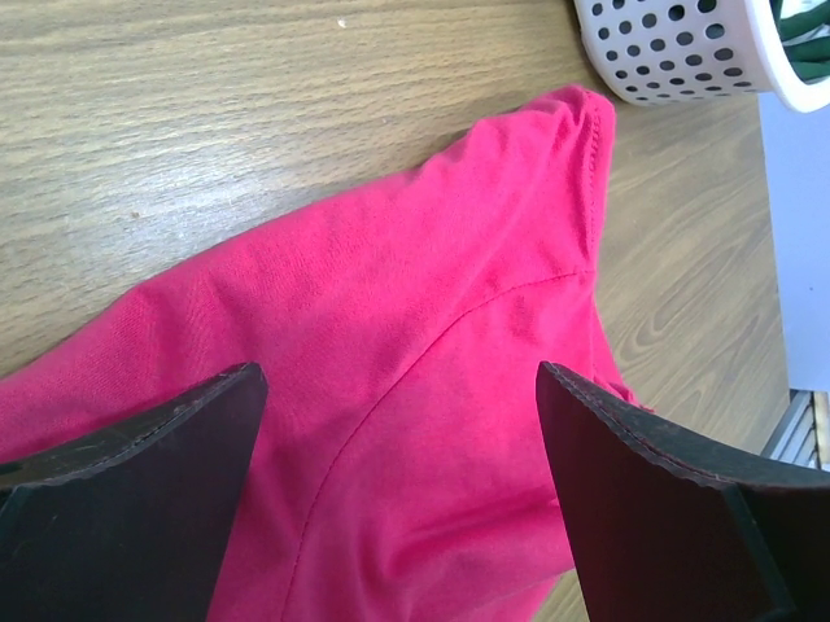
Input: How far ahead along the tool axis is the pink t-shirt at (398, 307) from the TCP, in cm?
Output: Around 3.1 cm forward.
